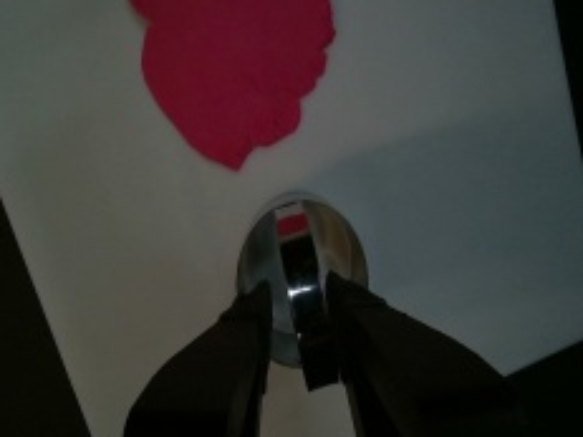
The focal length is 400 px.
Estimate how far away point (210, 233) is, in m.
0.187
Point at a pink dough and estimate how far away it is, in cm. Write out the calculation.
Location: (241, 29)
Opposite edges: (145, 49), (324, 49)
Span in the image = 324 - 145 = 179 px
Actual span ~ 8.0 cm
Depth = focal length * actual span / span in the image = 400 * 8.0 / 179 = 17.9 cm
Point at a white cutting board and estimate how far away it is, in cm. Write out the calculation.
Location: (440, 122)
Opposite edges: (11, 214), (569, 112)
Span in the image = sqrt((569 - 11)**2 + (214 - 112)**2) = 567 px
Actual span ~ 26.7 cm
Depth = focal length * actual span / span in the image = 400 * 26.7 / 567 = 18.8 cm
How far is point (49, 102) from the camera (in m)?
0.175
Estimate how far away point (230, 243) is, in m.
0.188
